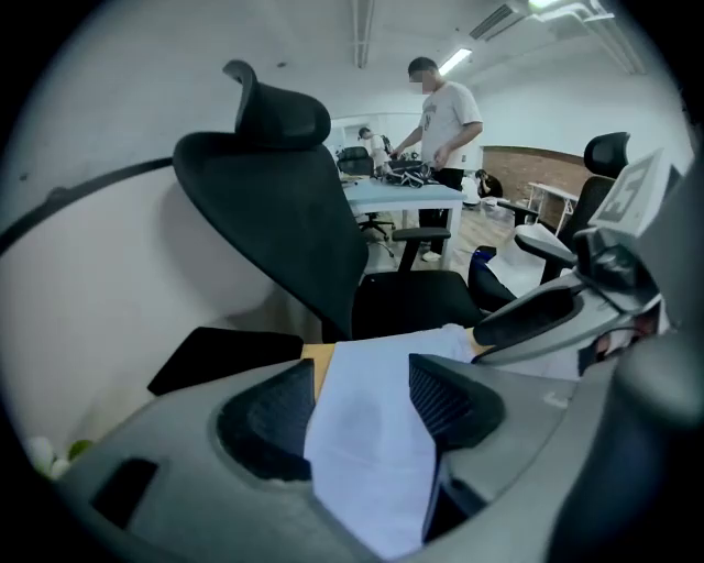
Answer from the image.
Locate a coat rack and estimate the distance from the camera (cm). The camera can't see the coat rack from here.
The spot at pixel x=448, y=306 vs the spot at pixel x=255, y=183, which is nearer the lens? the spot at pixel x=255, y=183
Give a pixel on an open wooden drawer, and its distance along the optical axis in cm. The camera can't see the open wooden drawer from here.
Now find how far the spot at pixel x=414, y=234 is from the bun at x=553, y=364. I'd need a view that shows the bun, and this one doesn't.
